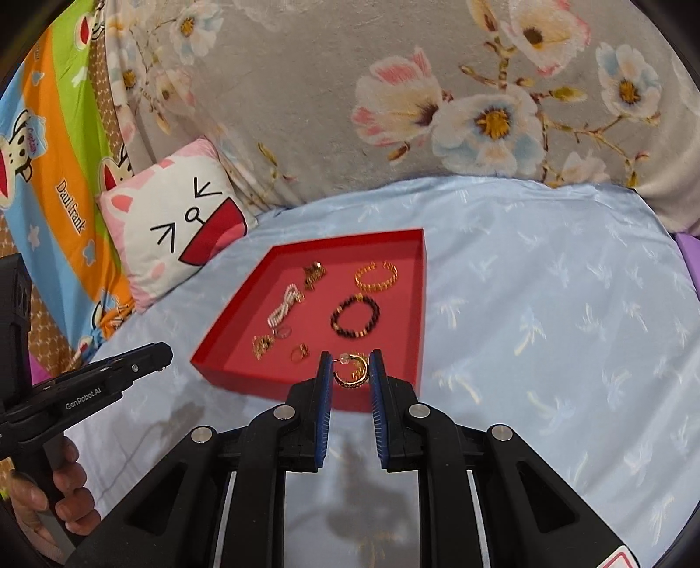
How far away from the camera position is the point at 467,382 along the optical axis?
224 millimetres

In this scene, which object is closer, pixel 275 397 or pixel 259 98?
pixel 275 397

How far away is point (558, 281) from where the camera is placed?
0.263m

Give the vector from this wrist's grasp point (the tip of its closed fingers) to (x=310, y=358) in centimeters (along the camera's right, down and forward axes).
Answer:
(-4.7, 3.6, 16.4)

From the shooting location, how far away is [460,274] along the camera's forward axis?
13.18 inches

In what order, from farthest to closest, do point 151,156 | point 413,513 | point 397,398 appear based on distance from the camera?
point 151,156 → point 413,513 → point 397,398

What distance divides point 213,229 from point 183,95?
37.7 cm

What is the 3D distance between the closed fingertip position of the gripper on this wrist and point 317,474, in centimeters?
13.3

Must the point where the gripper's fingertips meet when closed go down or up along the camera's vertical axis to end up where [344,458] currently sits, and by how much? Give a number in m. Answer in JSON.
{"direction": "down", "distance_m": 0.101}

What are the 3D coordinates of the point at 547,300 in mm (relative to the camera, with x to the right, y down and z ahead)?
(225, 7, 253)

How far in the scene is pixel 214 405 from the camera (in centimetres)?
26.7

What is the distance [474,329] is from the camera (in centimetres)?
26.5

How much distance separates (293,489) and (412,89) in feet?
1.868

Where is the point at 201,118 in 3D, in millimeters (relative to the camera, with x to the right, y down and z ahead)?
(-381, -447, 505)

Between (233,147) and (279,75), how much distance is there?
0.236 meters

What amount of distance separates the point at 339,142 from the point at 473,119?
267 millimetres

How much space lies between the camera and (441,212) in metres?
0.425

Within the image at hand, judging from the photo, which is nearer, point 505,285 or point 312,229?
point 505,285

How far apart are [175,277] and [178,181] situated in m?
0.228

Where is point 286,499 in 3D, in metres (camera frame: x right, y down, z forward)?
(-0.055, 0.172, 0.174)

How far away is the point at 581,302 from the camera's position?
23.5 centimetres

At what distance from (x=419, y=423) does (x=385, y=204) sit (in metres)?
0.464

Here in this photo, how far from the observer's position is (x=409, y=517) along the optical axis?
0.477 ft

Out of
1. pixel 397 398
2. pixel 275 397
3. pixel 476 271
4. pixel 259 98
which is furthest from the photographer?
pixel 259 98

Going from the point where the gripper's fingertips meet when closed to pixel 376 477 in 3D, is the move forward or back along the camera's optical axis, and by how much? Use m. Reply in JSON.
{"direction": "forward", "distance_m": 0.050}

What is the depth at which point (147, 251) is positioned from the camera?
472mm
